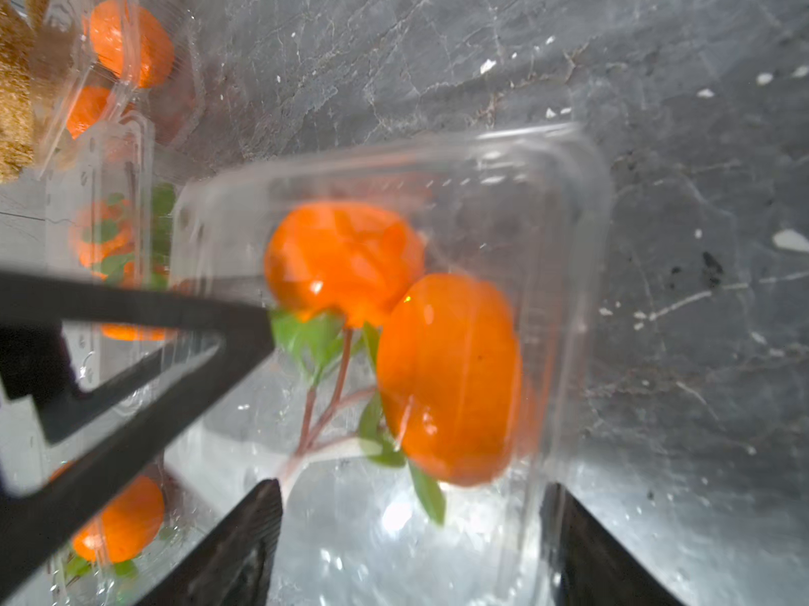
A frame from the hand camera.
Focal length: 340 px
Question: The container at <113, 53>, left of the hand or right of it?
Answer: left

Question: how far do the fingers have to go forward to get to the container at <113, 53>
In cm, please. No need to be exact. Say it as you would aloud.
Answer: twenty-six centimetres

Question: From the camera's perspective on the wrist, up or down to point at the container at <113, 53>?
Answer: up

